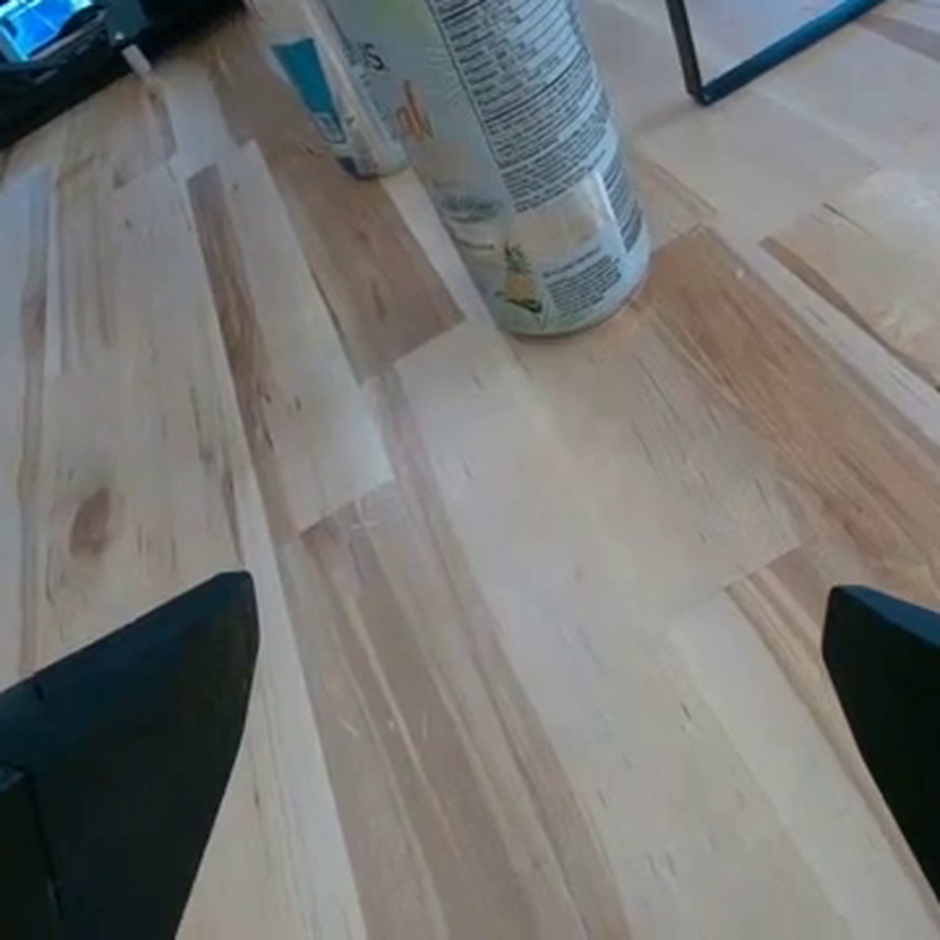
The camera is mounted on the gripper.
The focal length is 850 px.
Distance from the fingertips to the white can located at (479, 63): 147 millimeters.
